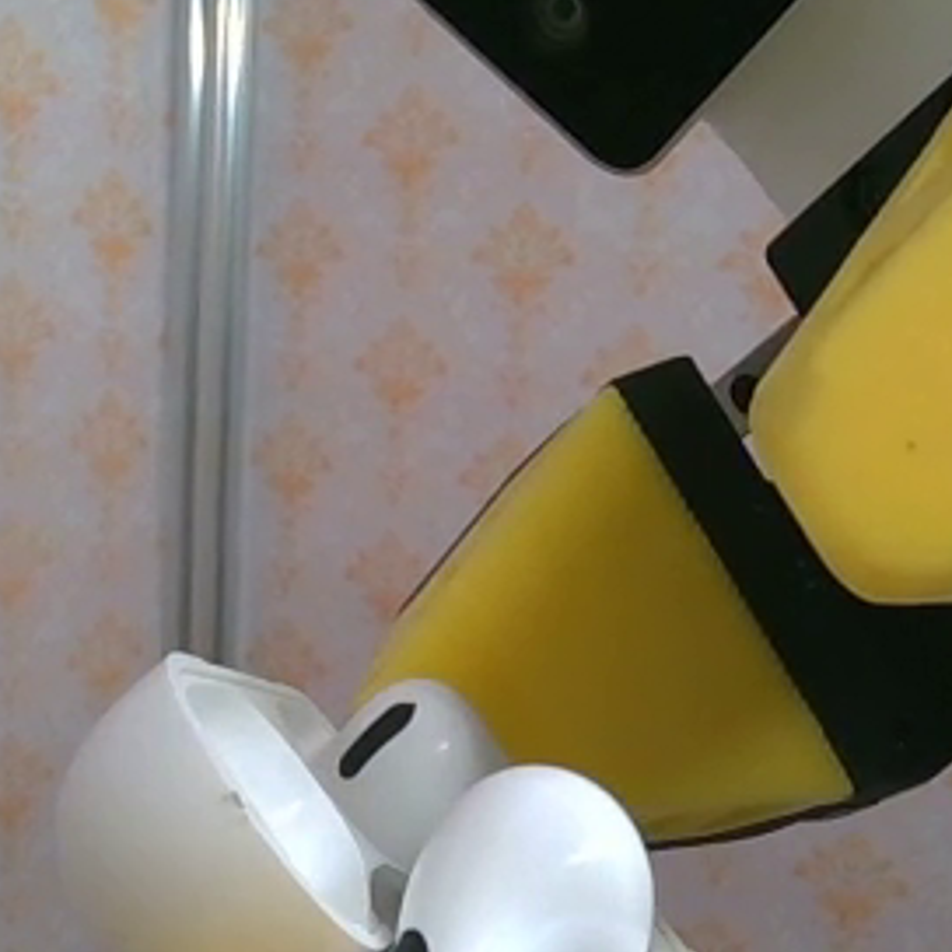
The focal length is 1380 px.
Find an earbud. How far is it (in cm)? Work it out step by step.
Position in the image: (530, 883)
Edges: (411, 883), (652, 883)
Apparent size = 652 − 411 = 241 px
Actual size ≈ 1.4 cm
Depth = focal length × actual size ÷ apparent size = 1380 × 1.4 ÷ 241 = 8.0 cm
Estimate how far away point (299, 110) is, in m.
0.785
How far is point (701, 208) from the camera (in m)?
0.695
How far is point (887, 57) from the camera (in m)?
0.170
